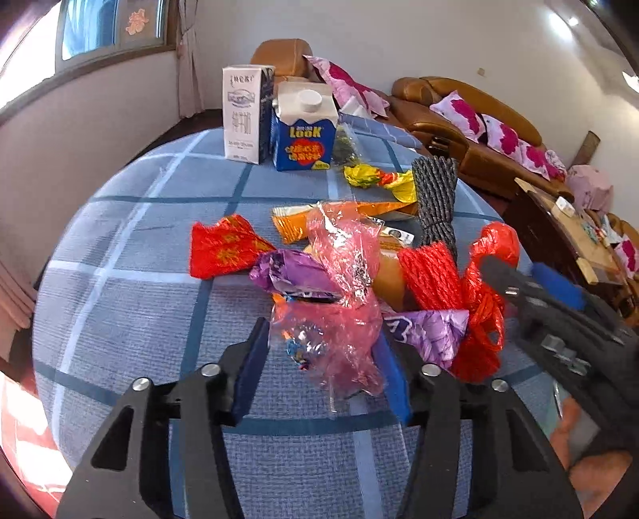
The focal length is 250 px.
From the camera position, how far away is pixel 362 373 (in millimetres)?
110

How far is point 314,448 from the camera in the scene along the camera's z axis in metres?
0.110

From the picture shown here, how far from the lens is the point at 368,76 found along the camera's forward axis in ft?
6.110

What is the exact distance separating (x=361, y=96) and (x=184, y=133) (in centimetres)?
149.9

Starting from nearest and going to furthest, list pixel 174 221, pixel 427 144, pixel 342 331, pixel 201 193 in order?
pixel 342 331, pixel 174 221, pixel 201 193, pixel 427 144

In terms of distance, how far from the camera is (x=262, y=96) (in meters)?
0.235

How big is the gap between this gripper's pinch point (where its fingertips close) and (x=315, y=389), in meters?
0.043

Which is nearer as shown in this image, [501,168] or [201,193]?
[201,193]

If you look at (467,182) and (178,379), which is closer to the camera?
(178,379)

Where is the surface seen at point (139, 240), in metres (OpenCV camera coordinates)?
(-0.171, -0.020, 0.187)

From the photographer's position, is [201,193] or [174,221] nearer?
[174,221]

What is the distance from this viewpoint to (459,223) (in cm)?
26.6

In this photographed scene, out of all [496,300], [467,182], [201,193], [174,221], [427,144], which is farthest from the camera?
[467,182]

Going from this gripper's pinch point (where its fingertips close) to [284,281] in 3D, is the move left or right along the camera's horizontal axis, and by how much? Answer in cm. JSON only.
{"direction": "left", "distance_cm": 1.9}

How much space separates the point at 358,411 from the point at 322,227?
0.113 metres

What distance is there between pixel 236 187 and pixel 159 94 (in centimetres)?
208.3

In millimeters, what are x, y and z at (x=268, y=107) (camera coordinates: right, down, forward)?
(-63, -189, 254)

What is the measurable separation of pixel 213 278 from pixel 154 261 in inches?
2.41

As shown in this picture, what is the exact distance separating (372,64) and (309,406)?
262.7 cm

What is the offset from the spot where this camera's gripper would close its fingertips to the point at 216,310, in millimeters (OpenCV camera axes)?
(-73, -1, 31)

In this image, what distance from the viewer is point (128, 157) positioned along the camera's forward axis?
49.06 inches

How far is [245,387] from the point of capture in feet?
0.242

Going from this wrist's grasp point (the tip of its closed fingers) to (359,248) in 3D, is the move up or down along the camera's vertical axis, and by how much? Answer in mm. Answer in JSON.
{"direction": "up", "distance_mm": 42}

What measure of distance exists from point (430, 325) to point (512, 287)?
0.051 meters

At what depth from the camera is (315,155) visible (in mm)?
293

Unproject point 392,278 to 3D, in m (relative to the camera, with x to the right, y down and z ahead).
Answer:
(0.050, 0.011, 0.164)

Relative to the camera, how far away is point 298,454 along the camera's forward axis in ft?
0.349
